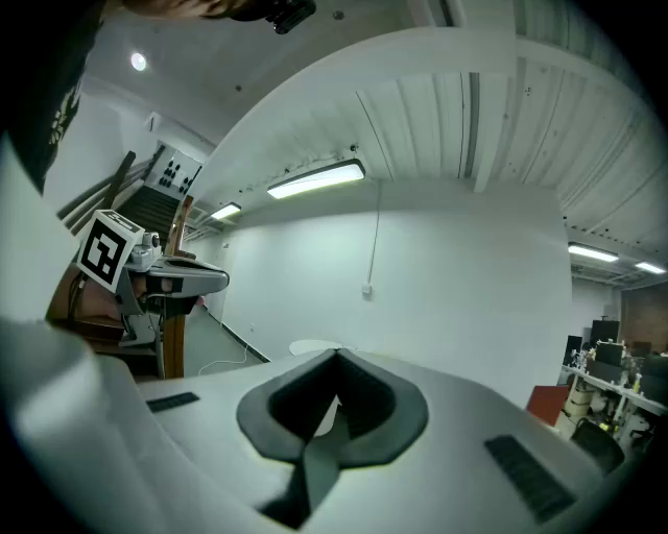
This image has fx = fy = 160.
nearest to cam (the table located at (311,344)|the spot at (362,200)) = The table located at (311,344).
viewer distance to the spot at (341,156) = 1.48 m.
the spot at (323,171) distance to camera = 1.28 m.
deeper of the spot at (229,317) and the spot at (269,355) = The spot at (229,317).
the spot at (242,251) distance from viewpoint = 2.99 m.
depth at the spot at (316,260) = 1.95 m.
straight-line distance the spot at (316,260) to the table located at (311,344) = 1.01 m.
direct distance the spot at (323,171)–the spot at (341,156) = 0.43 m.
